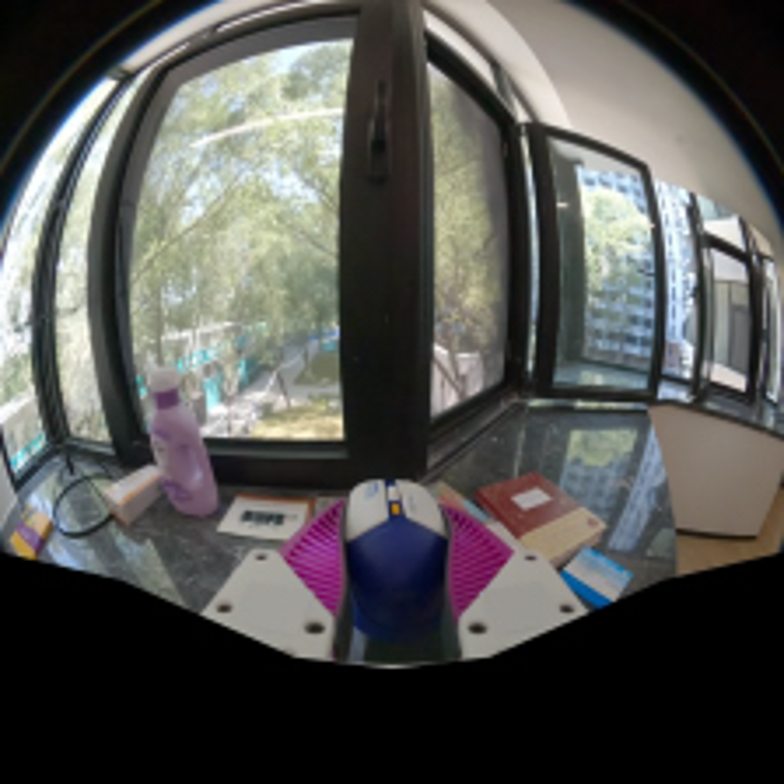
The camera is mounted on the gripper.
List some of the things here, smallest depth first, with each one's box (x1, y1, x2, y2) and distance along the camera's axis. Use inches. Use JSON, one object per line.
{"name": "blue and white box", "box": [560, 550, 634, 606], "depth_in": 11.4}
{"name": "purple plastic bottle", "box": [147, 368, 217, 518], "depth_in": 16.1}
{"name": "white card", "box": [217, 494, 312, 539], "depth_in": 18.5}
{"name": "red book", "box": [476, 472, 581, 539], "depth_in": 18.5}
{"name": "white card", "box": [511, 486, 550, 511], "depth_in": 18.9}

